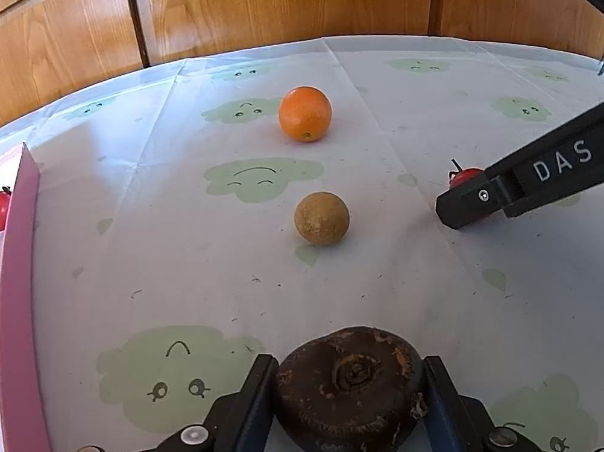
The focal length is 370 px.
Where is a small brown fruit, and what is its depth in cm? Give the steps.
Position in the image: (320, 219)
Edges: (294, 218), (349, 218)
Span in the image = 349 - 294 = 55 px
Physical span ≈ 2.4 cm
Depth = focal length · physical span / span in the image = 370 · 2.4 / 55 = 16.1 cm
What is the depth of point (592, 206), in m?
0.198
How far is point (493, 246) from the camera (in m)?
0.170
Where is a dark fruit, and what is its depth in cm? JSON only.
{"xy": [348, 398], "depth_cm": 9.7}
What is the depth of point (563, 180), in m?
0.085
